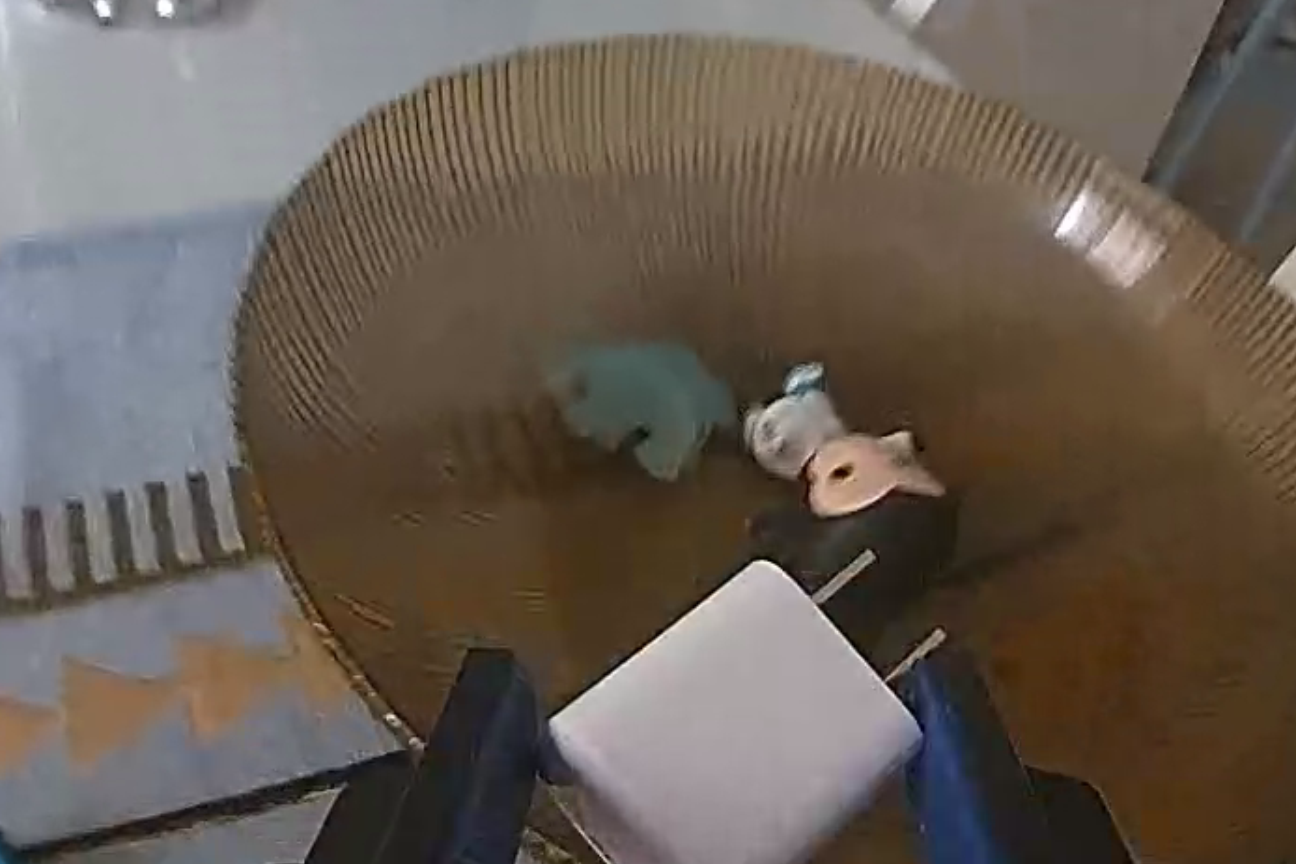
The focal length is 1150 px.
Query: Sorting the teal toy and the white square plug block at column 725, row 764 by pixel row counted from the top, smallest first, which ends up first in the list: the teal toy or the white square plug block at column 725, row 764?
Result: The teal toy.
Query: A shout from the camera bounces off each object. Which of the white square plug block at column 725, row 764 or the teal toy sends its echo back quicker?
Result: The white square plug block.
